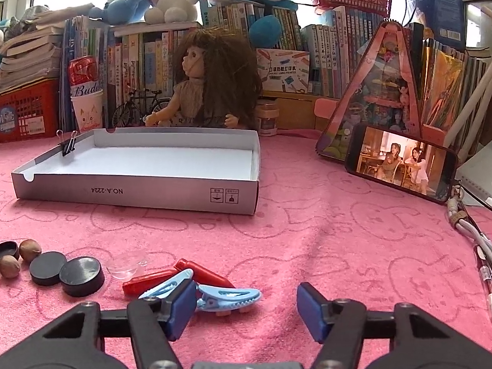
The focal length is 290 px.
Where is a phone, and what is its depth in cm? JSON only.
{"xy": [400, 166], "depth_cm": 37.1}
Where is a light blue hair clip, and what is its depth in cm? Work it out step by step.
Location: (230, 297)
Opposite edges: (227, 314), (229, 288)
Size in the image = √((229 − 227)² + (314 − 288)²) = 26 px
Physical size ≈ 1.6 cm
Depth = focal length × physical size ÷ size in the image = 290 × 1.6 ÷ 26 = 17.8 cm
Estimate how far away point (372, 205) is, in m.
0.321
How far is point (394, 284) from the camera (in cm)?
19.9
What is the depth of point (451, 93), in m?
0.510
